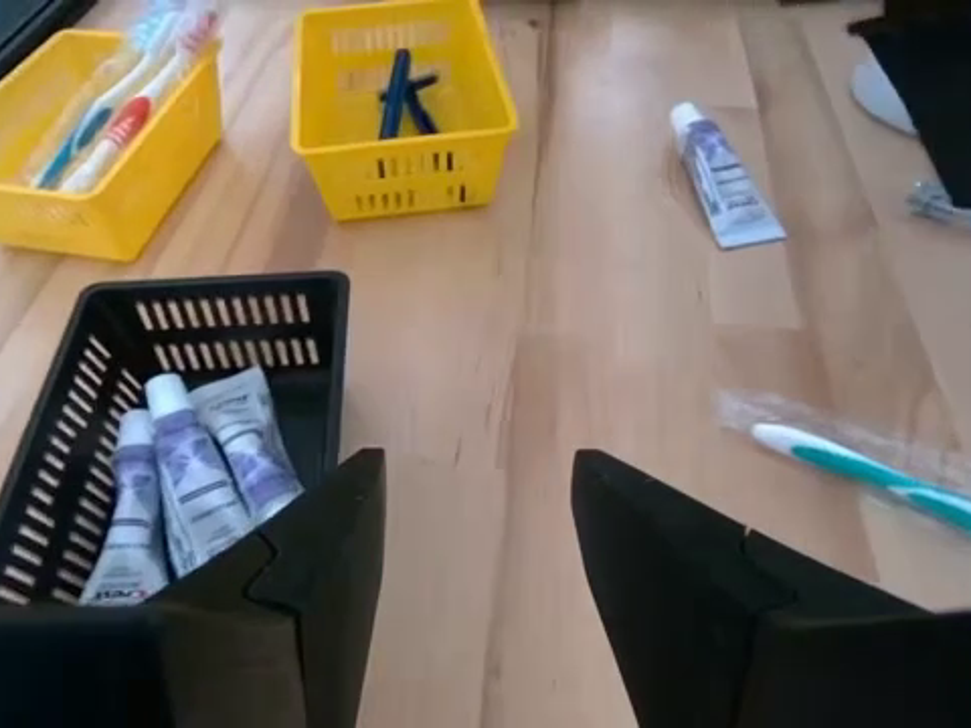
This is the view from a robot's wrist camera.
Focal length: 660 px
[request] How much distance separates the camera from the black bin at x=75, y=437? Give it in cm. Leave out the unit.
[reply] 25.0
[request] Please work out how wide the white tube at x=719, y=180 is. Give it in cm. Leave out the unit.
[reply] 3.1
